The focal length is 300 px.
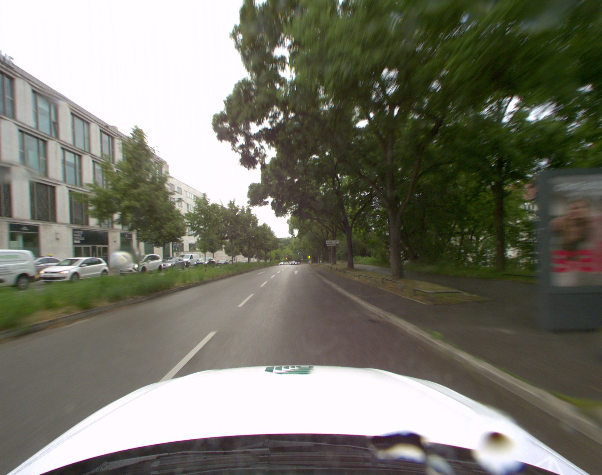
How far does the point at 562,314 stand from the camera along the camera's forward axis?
15.9 feet

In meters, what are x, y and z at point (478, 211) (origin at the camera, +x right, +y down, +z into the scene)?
(10.21, -1.45, 17.90)

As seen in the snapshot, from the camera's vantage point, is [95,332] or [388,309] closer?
[95,332]

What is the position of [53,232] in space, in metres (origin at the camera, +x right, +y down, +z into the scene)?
(-22.63, -0.43, 26.01)

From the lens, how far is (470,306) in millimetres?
7273

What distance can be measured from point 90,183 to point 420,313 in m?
11.1

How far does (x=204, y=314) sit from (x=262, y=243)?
3919 centimetres

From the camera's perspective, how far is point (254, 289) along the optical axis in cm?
1336

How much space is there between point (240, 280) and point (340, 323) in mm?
13030

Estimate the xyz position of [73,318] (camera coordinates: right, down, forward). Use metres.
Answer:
(-5.63, 1.97, 6.97)

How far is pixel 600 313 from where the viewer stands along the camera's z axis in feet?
16.0

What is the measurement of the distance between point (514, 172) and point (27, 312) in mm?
17854

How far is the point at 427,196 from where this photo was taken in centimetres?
2159

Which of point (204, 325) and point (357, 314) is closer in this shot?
point (204, 325)

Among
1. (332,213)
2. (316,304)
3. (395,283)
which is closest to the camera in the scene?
(316,304)

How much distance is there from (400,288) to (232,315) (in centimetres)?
583

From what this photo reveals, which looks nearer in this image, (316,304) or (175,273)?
(316,304)

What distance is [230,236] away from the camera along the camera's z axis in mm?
28672

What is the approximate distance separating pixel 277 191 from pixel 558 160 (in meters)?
15.5

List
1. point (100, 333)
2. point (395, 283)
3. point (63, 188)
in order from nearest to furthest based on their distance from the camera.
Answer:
point (100, 333) < point (395, 283) < point (63, 188)

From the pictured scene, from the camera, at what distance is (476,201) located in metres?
19.9

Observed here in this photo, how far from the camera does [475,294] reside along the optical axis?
848cm

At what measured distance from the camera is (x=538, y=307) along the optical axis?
193 inches
